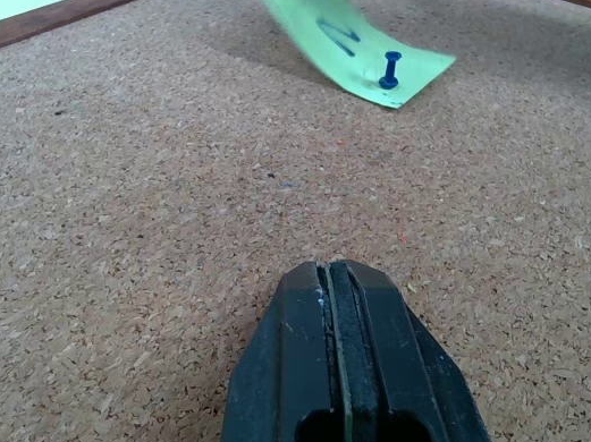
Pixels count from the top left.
| pixel (67, 365) depth (mm) | 90 |
| closer to camera (pixel (328, 127) vs pixel (13, 292)) | pixel (13, 292) |
| pixel (328, 127) / pixel (55, 20) distance (mm) | 138 |
| farther of pixel (448, 217) and pixel (55, 20) | pixel (55, 20) |
